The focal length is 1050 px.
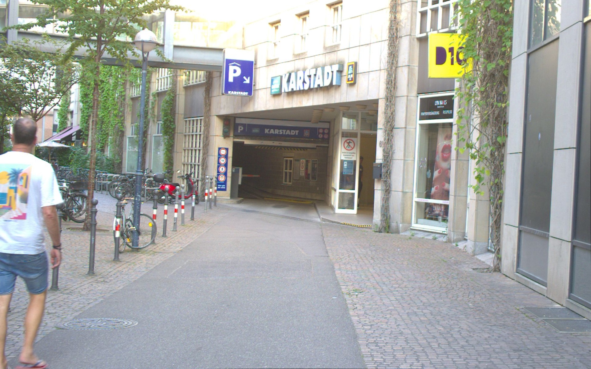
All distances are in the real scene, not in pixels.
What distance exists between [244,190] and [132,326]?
3218 centimetres

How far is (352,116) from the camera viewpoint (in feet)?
104

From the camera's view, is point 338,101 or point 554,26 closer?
point 554,26

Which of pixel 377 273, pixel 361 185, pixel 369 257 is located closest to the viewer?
pixel 377 273

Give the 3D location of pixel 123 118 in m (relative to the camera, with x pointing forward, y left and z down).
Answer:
(54.20, 8.75, -3.18)

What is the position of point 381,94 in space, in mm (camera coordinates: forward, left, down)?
(26520, -2212, -2161)

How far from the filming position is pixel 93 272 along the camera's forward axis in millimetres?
15153

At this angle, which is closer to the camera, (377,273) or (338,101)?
(377,273)

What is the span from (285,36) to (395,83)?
9383mm

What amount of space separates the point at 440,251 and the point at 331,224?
8.20 m

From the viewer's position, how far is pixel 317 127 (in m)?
39.4

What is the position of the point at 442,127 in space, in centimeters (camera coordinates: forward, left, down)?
(2640, -374, -132)

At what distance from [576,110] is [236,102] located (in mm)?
26709

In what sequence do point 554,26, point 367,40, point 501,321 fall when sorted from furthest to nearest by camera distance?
point 367,40
point 554,26
point 501,321

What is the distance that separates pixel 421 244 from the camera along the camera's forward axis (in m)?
21.5

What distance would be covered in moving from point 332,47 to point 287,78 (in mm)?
3333

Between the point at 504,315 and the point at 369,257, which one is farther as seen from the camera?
the point at 369,257

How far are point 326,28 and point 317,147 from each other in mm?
9965

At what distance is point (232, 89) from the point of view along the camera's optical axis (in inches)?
1364

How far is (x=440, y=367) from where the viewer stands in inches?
322

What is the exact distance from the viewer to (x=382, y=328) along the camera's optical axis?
10.1 metres

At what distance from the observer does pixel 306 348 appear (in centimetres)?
896

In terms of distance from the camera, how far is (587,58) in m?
11.3
